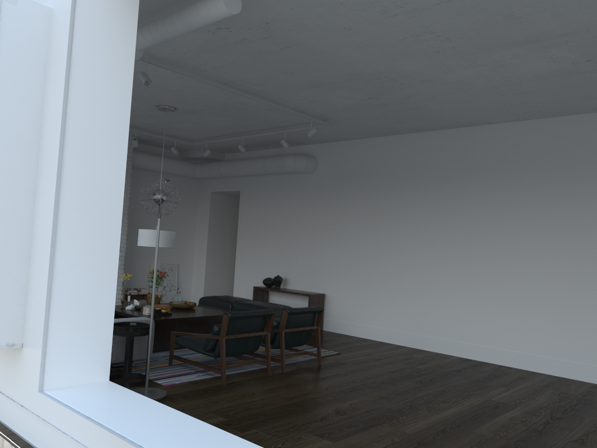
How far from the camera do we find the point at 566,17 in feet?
12.8

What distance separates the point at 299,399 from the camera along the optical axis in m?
4.65

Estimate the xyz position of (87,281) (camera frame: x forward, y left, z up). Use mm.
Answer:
(2656, 1083, -295)

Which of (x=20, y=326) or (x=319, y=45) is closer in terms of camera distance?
(x=20, y=326)

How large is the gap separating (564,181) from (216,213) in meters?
6.98

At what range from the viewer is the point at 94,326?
269cm

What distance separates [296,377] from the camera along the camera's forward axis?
17.8ft

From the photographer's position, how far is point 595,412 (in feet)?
15.9

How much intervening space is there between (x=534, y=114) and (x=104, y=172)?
221 inches

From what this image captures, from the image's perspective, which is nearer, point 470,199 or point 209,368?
point 209,368

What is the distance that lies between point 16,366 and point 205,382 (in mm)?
1878

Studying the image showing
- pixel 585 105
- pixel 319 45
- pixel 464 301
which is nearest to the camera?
pixel 319 45

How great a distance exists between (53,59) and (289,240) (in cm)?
624

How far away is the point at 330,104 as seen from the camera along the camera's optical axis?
262 inches

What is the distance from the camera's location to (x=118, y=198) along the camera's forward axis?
9.10ft

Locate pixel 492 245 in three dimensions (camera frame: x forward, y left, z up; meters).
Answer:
(6.96, -2.62, -0.29)

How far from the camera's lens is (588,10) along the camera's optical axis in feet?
12.4

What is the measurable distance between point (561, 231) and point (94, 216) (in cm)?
571

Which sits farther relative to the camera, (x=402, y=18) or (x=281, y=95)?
(x=281, y=95)

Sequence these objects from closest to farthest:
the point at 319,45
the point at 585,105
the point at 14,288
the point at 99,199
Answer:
the point at 99,199 < the point at 14,288 < the point at 319,45 < the point at 585,105

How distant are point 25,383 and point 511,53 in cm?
471

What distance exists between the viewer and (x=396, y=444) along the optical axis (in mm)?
3715

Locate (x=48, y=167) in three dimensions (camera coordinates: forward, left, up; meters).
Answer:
(3.48, 1.69, 0.38)
